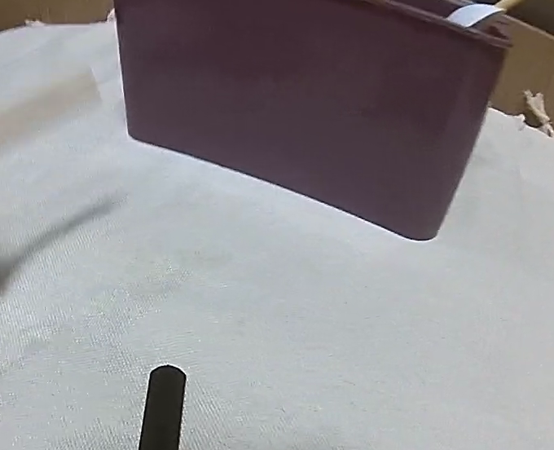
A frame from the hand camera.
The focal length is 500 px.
Operator: From the camera's viewpoint, is the point at (180, 410) closer in than the point at (326, 133)? Write 1 for yes and 0 for no.
Robot: 1
Operator: distance the point at (533, 297) and the white cloth at (387, 371)
No need to be exact.
Robot: about 4 in
Operator: How much distance separates the camera from the point at (137, 116)? No need to be exact.
Robot: about 10 in
